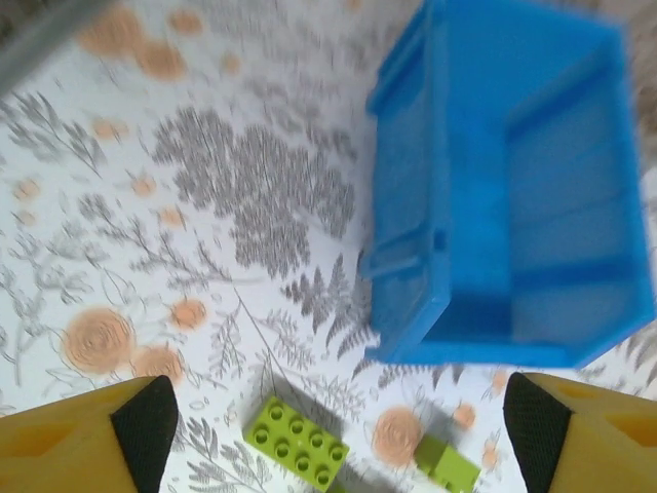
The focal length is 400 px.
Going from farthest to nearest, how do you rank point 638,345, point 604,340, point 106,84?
point 638,345, point 106,84, point 604,340

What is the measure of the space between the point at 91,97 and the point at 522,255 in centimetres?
35.1

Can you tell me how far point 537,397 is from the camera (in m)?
0.079

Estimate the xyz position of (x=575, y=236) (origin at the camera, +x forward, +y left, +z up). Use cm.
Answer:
(28.6, -17.5, 0.8)

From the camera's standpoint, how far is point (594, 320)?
261mm

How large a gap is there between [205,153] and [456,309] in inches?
9.03

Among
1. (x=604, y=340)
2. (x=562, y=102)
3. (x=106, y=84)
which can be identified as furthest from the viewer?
(x=562, y=102)

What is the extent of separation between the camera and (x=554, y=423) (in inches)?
2.88

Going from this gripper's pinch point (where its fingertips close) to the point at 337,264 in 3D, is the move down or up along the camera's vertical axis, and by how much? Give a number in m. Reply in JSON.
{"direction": "up", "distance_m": 0.021}

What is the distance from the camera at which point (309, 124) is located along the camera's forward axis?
0.320 m

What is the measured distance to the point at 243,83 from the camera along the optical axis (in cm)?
31.1

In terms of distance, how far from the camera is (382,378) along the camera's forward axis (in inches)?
11.73

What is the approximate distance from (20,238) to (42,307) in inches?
1.82

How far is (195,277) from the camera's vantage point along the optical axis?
0.274 meters

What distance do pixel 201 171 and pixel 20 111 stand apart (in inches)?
4.77

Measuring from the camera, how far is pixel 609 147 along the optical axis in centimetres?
26.7

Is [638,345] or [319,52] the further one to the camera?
[638,345]

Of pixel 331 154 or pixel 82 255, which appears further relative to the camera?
pixel 331 154

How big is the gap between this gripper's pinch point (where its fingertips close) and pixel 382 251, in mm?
180

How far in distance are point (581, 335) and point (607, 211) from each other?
0.279 feet

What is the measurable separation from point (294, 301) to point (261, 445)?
0.314 ft

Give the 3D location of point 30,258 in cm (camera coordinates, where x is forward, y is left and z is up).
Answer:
(24.9, 19.0, -0.7)

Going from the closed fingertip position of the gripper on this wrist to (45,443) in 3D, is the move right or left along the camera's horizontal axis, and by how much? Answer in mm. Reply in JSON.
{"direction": "left", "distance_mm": 53}

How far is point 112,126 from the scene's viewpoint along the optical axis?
0.910 ft

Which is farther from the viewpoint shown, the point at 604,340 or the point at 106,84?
the point at 106,84

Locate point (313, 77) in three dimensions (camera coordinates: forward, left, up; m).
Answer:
(0.329, 0.015, 0.140)

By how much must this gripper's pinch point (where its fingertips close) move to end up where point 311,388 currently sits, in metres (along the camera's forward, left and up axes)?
(0.188, 0.016, -0.066)
